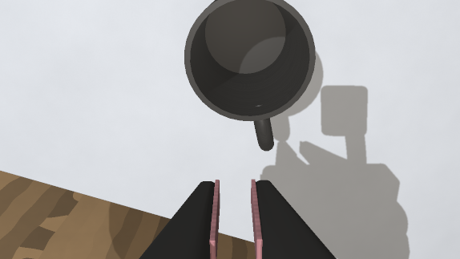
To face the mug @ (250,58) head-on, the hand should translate 0.01 meters to the right and 0.02 meters up.
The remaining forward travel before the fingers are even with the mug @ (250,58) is 0.15 meters.
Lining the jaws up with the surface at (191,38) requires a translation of 0.02 meters to the left and 0.05 meters up.
